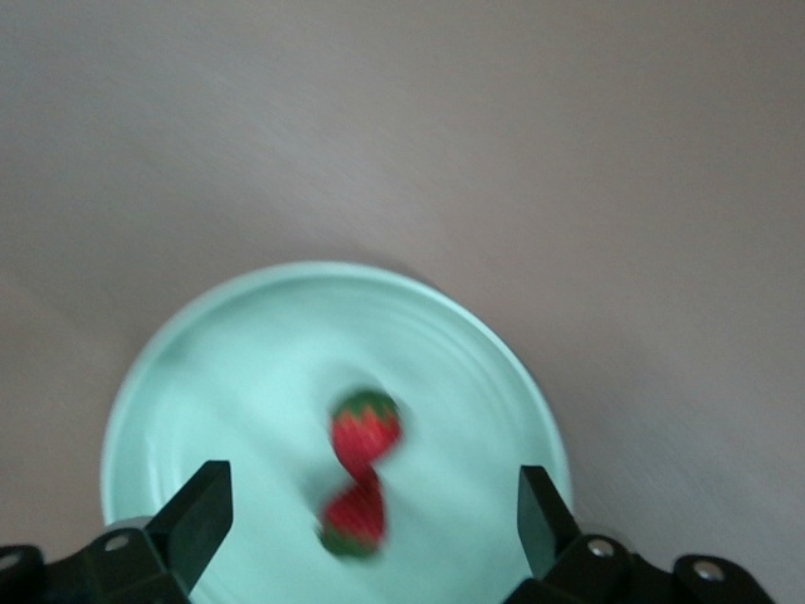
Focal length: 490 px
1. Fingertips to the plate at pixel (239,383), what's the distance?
~3.7 in
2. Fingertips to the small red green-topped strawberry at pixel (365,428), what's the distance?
~2.1 in
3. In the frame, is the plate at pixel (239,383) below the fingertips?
no
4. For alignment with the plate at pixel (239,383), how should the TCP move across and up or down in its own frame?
left 2.6 in, then up 0.9 in
